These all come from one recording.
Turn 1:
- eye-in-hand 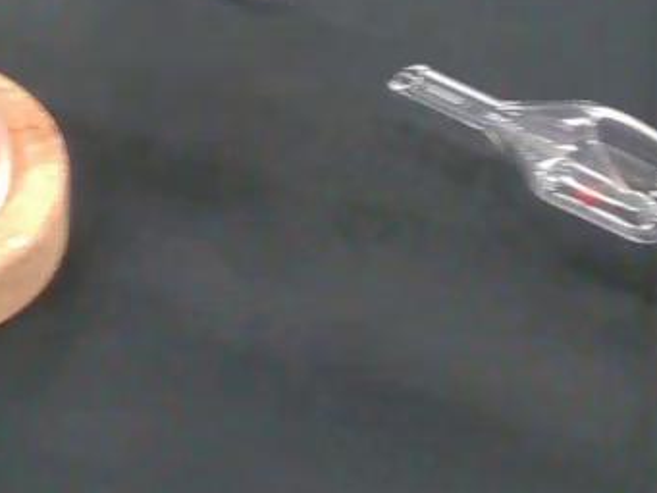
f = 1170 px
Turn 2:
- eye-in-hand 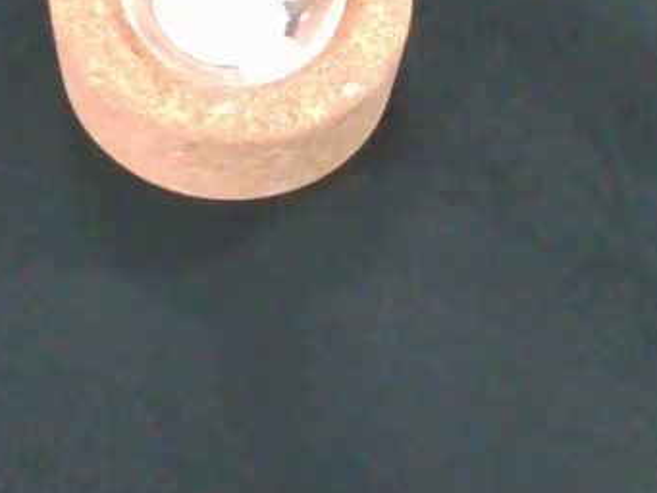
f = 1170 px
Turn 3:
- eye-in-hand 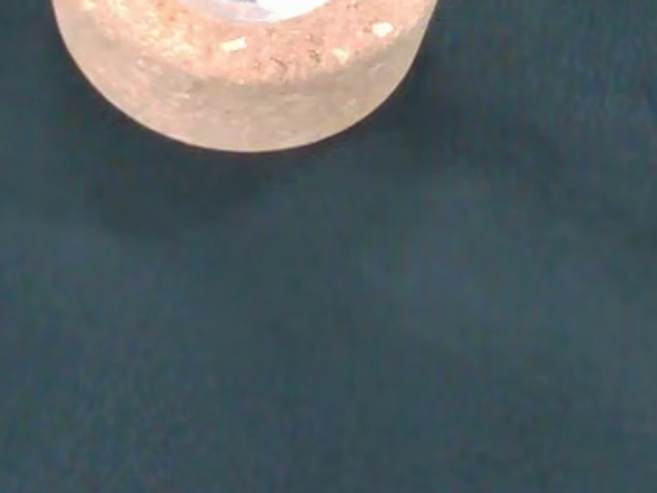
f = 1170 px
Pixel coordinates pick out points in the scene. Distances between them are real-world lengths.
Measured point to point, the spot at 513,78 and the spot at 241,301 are 8 centimeters apart.
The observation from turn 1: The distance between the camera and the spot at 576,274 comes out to 38 centimeters.
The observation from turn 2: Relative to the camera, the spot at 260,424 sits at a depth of 25 centimeters.
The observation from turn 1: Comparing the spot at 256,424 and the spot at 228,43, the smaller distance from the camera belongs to the spot at 256,424.
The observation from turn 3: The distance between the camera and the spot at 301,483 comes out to 21 centimeters.
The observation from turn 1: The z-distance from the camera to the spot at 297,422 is 33 centimeters.
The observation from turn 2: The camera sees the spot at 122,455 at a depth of 24 centimeters.
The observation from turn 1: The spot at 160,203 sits 36 centimeters from the camera.
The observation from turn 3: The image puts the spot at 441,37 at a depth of 25 centimeters.
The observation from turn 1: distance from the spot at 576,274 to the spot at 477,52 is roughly 9 centimeters
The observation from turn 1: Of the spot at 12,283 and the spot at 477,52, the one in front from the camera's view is the spot at 12,283.
